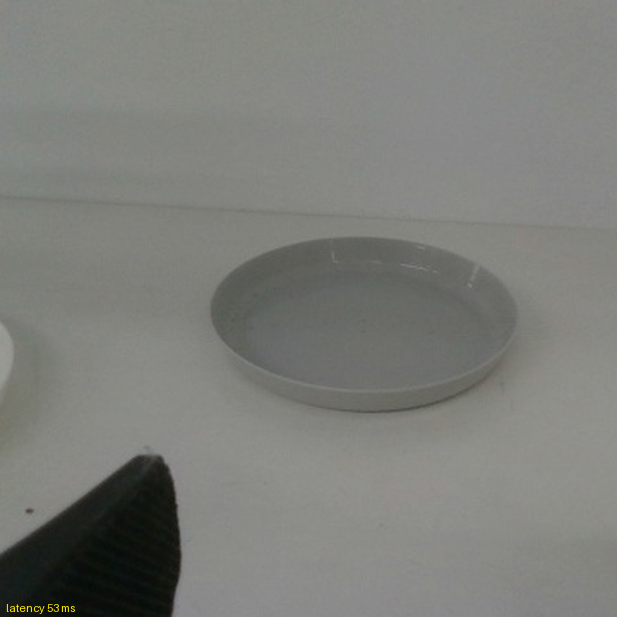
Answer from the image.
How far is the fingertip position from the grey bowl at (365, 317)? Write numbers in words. three hundred sixty-six millimetres
